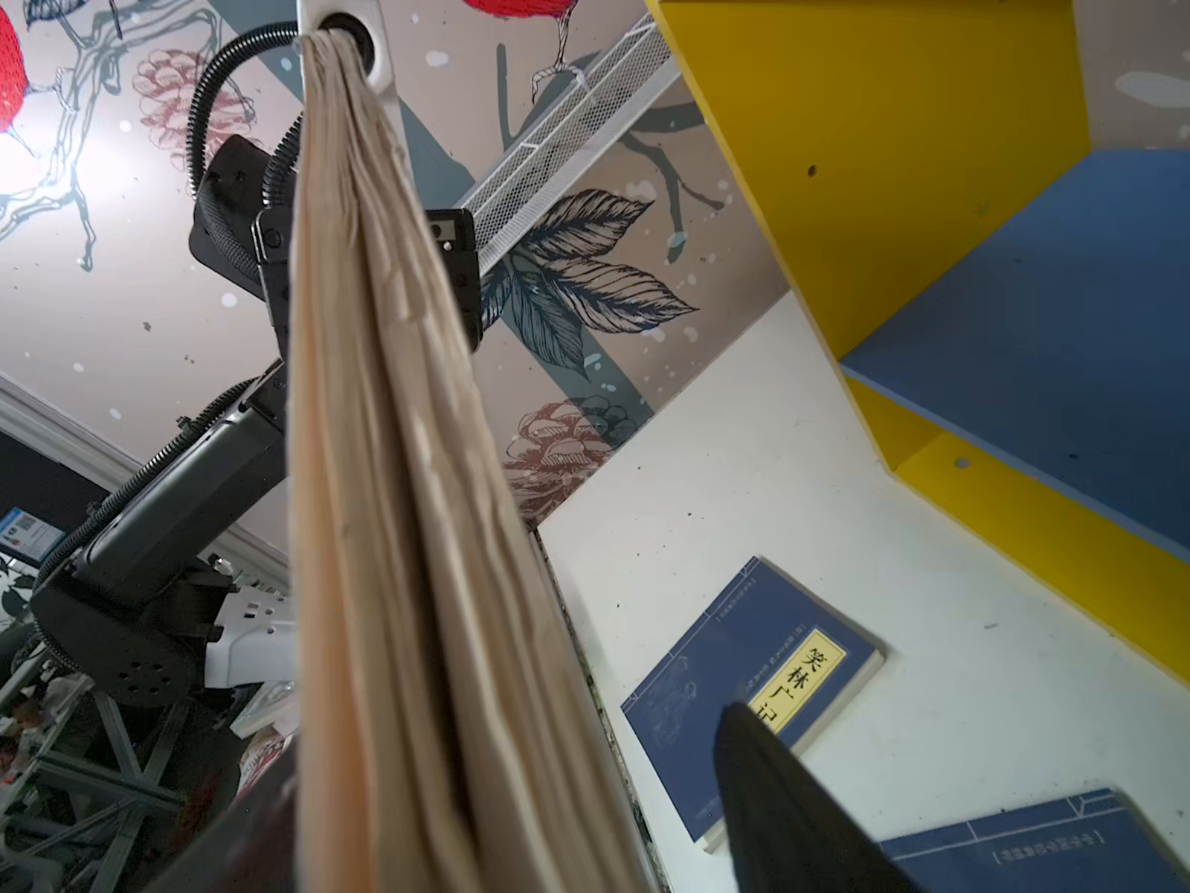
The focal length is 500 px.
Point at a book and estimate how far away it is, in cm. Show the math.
Pixel: (768, 649)
Edge pixels: (663, 782), (823, 604)
Apparent size = √((823 − 663)² + (782 − 604)²) = 239 px
Physical size ≈ 18.7 cm
Distance = focal length × physical size / apparent size = 500 × 18.7 / 239 = 39.1 cm
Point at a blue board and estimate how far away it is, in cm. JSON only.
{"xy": [1070, 351], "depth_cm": 26.8}
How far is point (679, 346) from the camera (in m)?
0.769
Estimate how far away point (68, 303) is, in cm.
57.6
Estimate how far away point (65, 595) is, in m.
0.332
